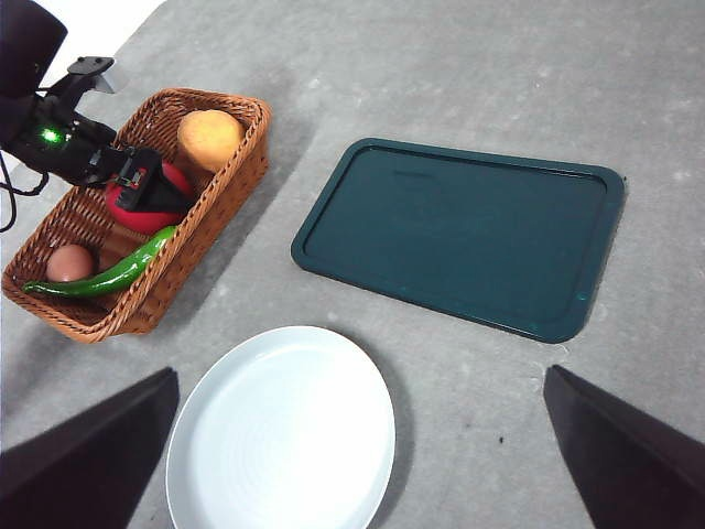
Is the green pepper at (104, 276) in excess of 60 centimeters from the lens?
no
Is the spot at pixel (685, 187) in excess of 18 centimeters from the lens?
yes
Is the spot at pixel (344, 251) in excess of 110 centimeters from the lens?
no
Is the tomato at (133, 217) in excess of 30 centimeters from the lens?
yes
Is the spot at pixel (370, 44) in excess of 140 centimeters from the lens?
no
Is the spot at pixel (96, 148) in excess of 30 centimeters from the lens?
yes
